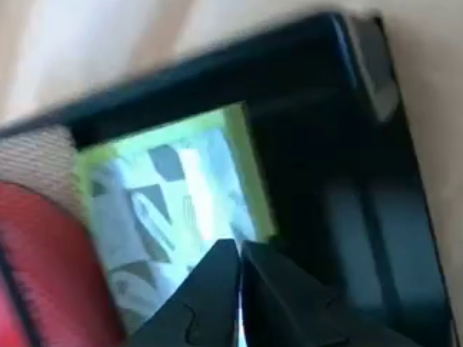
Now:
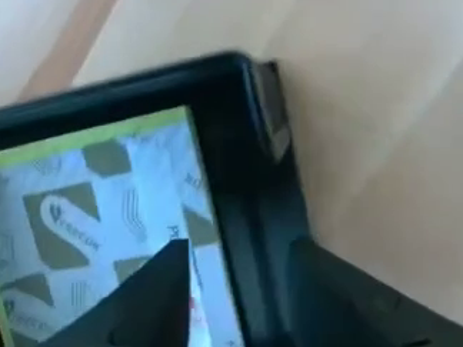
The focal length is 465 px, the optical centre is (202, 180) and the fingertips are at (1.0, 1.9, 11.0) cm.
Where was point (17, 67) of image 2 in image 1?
[116, 47]
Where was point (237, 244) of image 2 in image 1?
[345, 213]
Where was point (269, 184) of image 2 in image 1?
[376, 149]
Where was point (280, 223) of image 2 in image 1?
[392, 189]
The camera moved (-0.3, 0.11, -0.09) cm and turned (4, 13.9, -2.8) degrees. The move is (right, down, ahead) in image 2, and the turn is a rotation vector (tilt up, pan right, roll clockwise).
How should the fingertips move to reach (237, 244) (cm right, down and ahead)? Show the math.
In image 1: (345, 213)
Lens distortion: small
Without the rotation = (345, 213) rotated by (-4, -13.9, 2.8) degrees = (226, 248)
Disparity in x = 226 - 237 = -11 px
Pixels from centre = 226 - 202 = 24 px
Depth = (focal length × move right - pixels from centre × move ahead) / disparity = (465 × (-0.3) - 24 × (-0.09)) / (-11) = (-139.5 - (-2.16)) / (-11) = -137.34 / (-11) = 12.5 cm
Right of the camera = (x - centre x) × depth / focal length = (237 - 202) × 12.5 / 465 = 0.9 cm
Down from the camera = (y - centre y) × depth / focal length = (244 - 180) × 12.5 / 465 = 1.7 cm
Offset = (right, down, depth) - fingertips = (0.9, 1.7, 12.5) - (1.0, 1.9, 11.0) = (-0.1, -0.2, 1.5) cm
If I closed now, would that point be between the fingertips? no
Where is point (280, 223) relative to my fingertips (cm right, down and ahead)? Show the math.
In image 1: (392, 189)
Lens distortion: small, but the shift is too small to rely on once the turn is undone
Estimated depth ≈ 13.3 cm
Right of the camera = (x - centre x) × depth / focal length = (280 - 202) × 13.3 / 465 = 2.2 cm
Down from the camera = (y - centre y) × depth / focal length = (223 - 180) × 13.3 / 465 = 1.2 cm
Offset = (right, down, depth) - fingertips = (2.2, 1.2, 13.3) - (1.0, 1.9, 11.0) = (1.2, -0.7, 2.3) cm
If I closed now, would that point be between the fingertips? no
